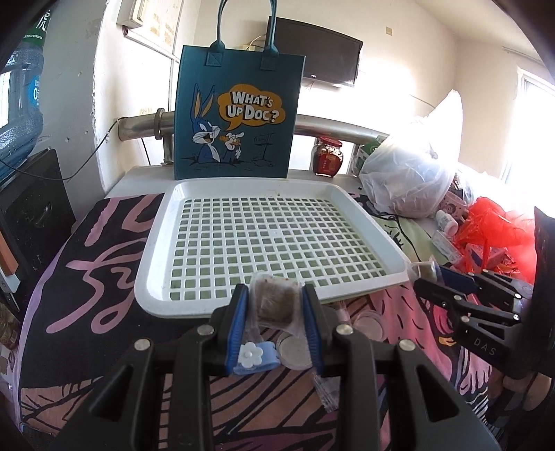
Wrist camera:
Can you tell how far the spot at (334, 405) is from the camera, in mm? ~129 millimeters
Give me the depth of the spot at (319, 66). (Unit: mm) ~1158 millimeters
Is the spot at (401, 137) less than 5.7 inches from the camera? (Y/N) N
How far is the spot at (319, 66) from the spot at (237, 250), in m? ~1.572 meters
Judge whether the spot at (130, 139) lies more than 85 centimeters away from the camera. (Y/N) N
